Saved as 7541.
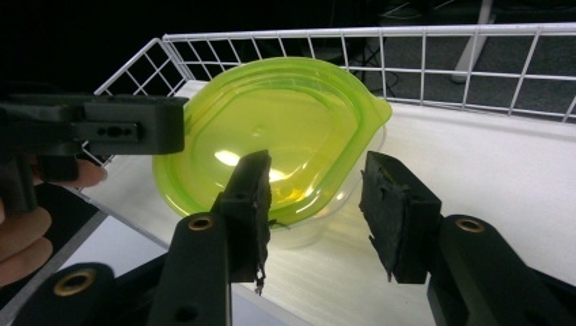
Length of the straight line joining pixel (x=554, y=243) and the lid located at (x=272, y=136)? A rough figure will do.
Around 0.13 meters, point to point.

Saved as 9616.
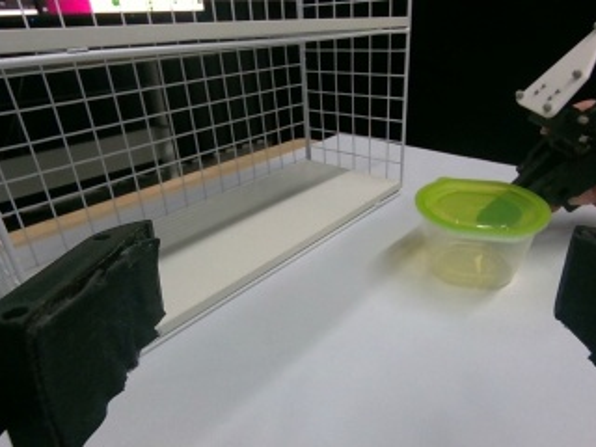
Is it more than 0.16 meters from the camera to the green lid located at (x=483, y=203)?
yes

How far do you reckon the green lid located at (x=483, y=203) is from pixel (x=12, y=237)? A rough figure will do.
I get 0.48 meters.

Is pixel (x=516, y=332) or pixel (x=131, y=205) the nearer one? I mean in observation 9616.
Pixel (x=516, y=332) sits closer.

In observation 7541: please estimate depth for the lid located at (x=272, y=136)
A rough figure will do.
It's 0.14 meters away.

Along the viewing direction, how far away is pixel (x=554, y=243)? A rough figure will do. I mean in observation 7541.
0.13 meters.

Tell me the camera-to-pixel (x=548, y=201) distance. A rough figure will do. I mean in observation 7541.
Approximately 0.14 meters.

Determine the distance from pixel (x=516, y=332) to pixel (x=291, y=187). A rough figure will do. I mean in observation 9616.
Roughly 0.30 meters.

